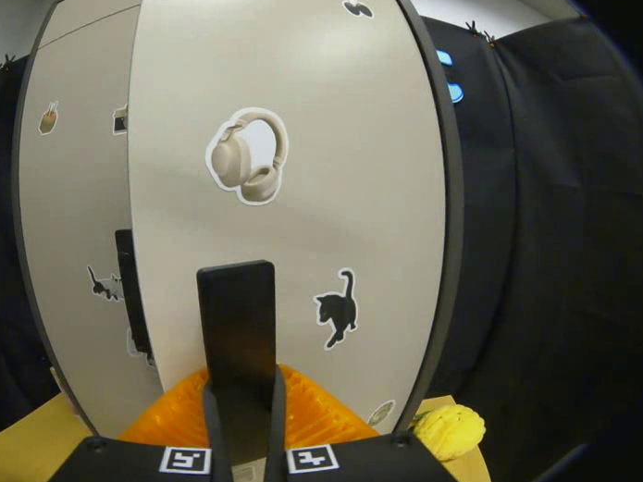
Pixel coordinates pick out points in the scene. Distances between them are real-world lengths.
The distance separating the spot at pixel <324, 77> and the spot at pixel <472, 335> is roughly 76.4cm.
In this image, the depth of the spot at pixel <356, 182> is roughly 14.1cm.
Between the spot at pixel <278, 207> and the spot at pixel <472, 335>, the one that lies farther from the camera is the spot at pixel <472, 335>.
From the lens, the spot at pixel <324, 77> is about 12.7cm away.
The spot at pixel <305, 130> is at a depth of 12.6cm.
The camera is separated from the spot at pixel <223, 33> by 9.8cm.
